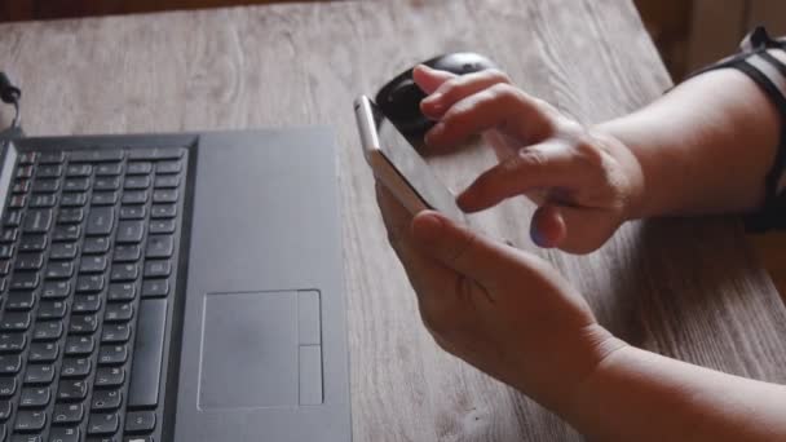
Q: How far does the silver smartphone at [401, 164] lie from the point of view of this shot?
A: 43.6 inches
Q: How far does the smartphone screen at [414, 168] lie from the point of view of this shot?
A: 44.9 inches
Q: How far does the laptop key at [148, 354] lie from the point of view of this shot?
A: 44.9 inches
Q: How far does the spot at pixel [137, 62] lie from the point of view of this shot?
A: 59.2 inches
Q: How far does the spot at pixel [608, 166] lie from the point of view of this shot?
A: 49.2 inches
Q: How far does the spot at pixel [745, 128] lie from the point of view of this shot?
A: 52.3 inches
